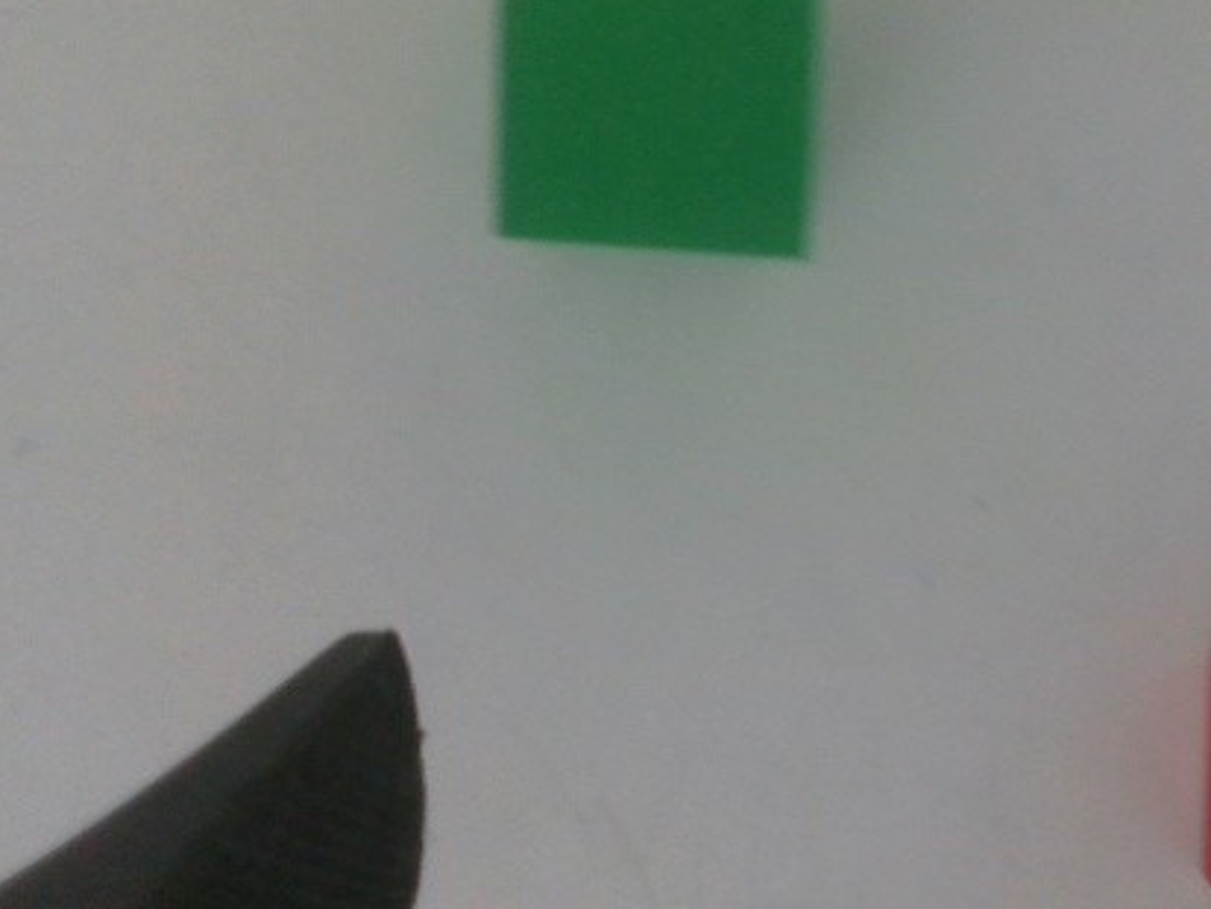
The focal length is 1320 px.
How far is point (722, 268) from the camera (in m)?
0.260
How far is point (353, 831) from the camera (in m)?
0.101
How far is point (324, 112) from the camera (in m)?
0.249
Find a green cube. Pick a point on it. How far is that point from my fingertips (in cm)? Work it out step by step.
Where the fingertips would meet: pixel (847, 706), depth ≈ 11.9 cm
Green cube: pixel (658, 19), depth ≈ 20.7 cm
Ahead = object depth − fingertip depth = 20.7 − 11.9 = 8.8 cm
Right of the fingertips ≈ -2.7 cm
Down from the fingertips ≈ -8.6 cm
Total distance = √(ahead² + right² + down²) = √(8.8² + (-2.7)² + (-8.6)²) = 12.6 cm
